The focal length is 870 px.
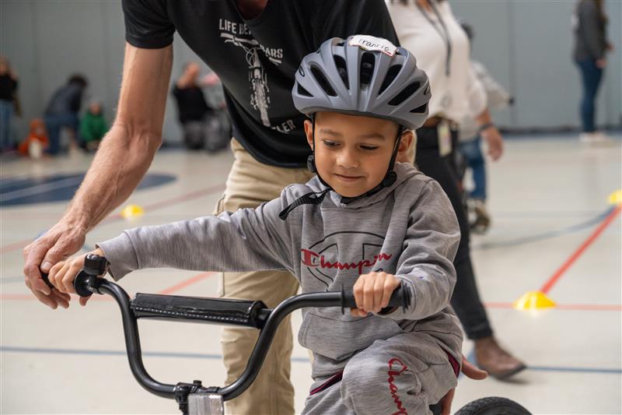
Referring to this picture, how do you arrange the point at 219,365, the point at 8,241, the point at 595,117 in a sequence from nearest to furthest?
the point at 219,365, the point at 8,241, the point at 595,117

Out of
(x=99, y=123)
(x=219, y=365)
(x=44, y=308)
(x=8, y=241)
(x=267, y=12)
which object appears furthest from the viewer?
(x=99, y=123)

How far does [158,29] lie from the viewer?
2.56 m

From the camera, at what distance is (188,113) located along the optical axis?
15.7 meters

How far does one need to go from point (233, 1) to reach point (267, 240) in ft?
2.27

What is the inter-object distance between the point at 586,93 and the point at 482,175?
19.6 ft

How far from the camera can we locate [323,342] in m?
2.01

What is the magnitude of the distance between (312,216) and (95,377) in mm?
2358

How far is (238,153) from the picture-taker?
2.74m

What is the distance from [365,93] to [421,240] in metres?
0.35

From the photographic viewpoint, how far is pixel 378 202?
2.01m

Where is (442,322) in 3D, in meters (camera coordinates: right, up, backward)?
(0.31, -0.27, -2.02)

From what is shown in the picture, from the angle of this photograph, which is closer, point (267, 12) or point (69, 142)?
point (267, 12)

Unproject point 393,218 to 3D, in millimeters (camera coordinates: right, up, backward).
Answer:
(185, -25, -1955)

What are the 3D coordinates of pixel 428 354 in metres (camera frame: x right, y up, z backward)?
(0.26, -0.33, -1.95)

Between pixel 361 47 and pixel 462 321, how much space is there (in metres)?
2.12

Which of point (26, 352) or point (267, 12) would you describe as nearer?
point (267, 12)

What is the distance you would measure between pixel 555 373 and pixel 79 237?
2523mm

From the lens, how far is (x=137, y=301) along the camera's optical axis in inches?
68.8

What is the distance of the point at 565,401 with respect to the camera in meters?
3.54

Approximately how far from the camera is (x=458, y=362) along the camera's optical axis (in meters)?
2.04

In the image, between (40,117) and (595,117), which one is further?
(40,117)

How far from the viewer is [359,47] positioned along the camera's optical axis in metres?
2.01
